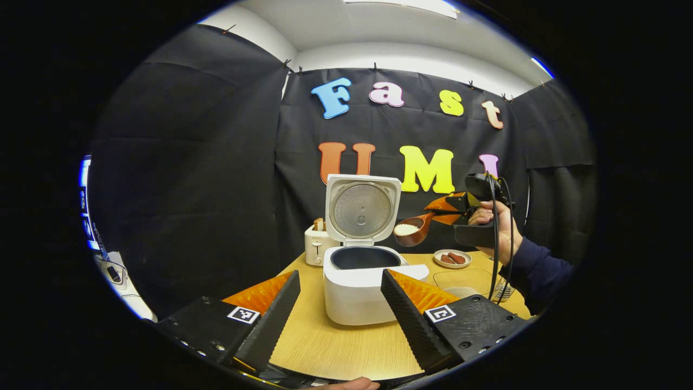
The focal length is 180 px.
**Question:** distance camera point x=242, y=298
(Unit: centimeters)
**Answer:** 8 centimeters

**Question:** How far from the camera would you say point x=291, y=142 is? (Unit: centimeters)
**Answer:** 89 centimeters

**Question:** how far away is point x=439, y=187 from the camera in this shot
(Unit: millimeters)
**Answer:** 845 millimeters

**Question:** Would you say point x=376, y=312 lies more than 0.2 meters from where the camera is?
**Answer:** yes

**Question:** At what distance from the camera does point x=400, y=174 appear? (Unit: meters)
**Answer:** 0.87 meters

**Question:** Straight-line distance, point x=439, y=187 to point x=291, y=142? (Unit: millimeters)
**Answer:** 863 millimeters

